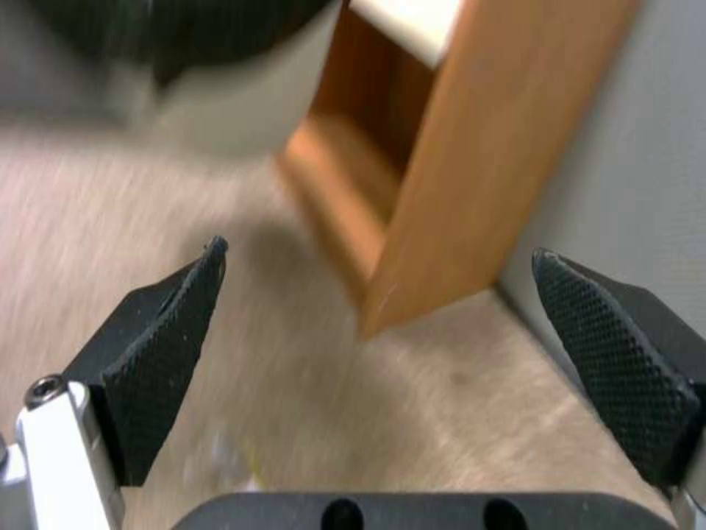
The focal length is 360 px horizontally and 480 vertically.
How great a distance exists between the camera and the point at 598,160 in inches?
19.46

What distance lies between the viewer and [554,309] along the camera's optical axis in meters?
0.111

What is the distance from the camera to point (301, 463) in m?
0.375

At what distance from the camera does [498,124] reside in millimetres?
409

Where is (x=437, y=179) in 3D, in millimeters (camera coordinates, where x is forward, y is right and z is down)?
(395, 93, -71)

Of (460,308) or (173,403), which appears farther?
(460,308)

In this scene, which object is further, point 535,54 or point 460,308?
point 460,308

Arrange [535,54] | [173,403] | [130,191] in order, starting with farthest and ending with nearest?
[130,191]
[535,54]
[173,403]

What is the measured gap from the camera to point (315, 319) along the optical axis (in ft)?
1.631

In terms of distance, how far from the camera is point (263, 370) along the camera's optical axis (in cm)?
42.4

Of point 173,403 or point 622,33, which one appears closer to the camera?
point 173,403

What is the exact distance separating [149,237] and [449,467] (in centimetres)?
44.8

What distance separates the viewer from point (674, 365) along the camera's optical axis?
7.1cm

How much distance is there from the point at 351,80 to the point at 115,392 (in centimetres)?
71.5

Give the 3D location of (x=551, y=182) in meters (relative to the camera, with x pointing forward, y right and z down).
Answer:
(0.551, 0.307, -0.095)

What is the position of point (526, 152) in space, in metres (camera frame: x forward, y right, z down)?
(0.474, 0.229, -0.112)

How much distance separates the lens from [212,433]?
0.361 meters

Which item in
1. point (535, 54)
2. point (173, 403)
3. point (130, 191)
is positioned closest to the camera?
point (173, 403)

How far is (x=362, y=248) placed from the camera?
52.2 cm

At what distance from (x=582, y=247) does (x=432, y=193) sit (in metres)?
0.280

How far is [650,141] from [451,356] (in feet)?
1.059

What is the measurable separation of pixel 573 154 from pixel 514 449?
32.9 centimetres
